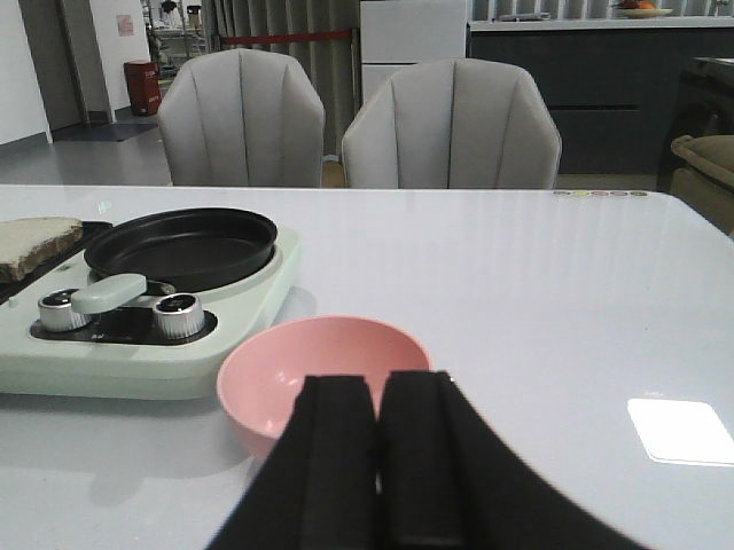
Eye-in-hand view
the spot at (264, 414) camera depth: 36.7 cm
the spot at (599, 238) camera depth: 69.1 cm
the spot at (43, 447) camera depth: 37.9 cm
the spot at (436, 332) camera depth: 49.9 cm
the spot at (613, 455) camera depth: 35.9 cm
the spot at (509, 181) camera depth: 125.5 cm
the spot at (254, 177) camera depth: 182.3 cm
